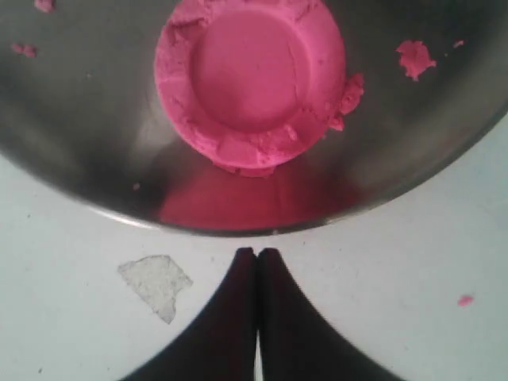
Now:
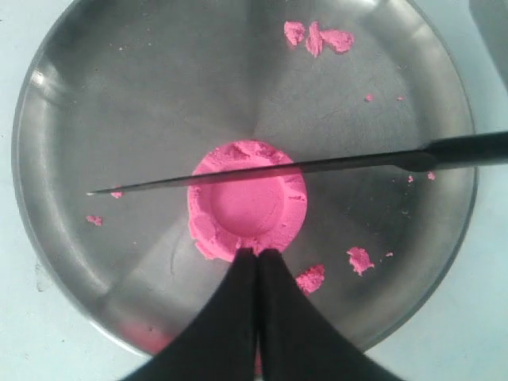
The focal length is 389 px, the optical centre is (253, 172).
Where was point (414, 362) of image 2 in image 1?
[492, 186]
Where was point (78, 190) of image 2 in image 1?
out of view
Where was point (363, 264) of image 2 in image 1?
[419, 64]
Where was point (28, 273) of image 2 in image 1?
out of view
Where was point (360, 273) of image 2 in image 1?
[416, 77]
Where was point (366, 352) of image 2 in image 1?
[425, 182]
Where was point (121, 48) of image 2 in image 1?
out of view
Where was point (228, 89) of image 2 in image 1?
out of view
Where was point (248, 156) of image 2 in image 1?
out of view
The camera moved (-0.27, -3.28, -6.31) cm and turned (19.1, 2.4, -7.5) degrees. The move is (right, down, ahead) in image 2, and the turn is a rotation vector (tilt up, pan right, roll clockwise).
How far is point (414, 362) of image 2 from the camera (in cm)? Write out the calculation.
Match in image 1: (492, 186)
Lens distortion: small
Without the rotation = (492, 186) rotated by (-19.1, -2.4, 7.5) degrees = (476, 353)
Parallax in x = 476 − 414 = 62 px
Pixels from centre = 476 − 253 = 223 px
Depth = (focal length × move right − pixels from centre × move ahead) / parallax = (389 × (-0.27) − 223 × (-6.31)) / 62 = (-105.03 − (-1407.13)) / 62 = 1302.1 / 62 = 21.0 cm
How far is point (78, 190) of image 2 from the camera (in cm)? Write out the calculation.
Match in image 1: out of view, so can't triangulate
Depth by eye ≈ 22.2 cm
